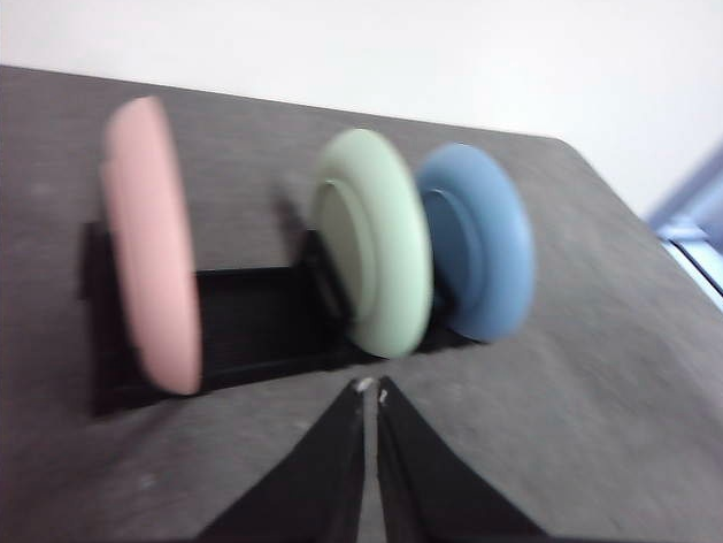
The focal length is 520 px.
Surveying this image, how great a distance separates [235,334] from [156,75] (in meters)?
0.39

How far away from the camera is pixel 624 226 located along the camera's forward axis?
95.1 cm

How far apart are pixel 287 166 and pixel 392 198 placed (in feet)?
1.11

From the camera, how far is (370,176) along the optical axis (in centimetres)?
38.0

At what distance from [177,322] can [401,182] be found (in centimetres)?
17.8

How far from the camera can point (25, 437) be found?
355 millimetres

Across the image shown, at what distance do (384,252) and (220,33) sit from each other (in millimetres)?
450

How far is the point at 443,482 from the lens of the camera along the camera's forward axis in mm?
78

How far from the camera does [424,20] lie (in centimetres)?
75.3

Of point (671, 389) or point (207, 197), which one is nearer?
point (207, 197)

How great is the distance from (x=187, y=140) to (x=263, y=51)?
17.3 centimetres

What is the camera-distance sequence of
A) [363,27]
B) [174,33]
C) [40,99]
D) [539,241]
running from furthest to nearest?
1. [539,241]
2. [363,27]
3. [174,33]
4. [40,99]

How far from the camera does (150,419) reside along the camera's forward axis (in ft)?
1.29

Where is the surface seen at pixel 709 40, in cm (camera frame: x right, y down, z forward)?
(70.3, -46.6, 103.8)

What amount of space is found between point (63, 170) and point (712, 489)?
0.77 metres

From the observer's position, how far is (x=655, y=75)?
1069mm

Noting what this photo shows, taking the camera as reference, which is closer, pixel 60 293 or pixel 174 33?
pixel 60 293

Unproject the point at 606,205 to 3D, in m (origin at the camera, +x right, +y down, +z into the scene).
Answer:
(0.462, -0.125, 0.981)

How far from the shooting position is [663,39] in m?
0.99

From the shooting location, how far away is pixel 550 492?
1.607ft

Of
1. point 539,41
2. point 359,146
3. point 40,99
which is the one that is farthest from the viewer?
point 539,41

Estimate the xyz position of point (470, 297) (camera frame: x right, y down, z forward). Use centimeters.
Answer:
(10.0, 2.4, 47.7)
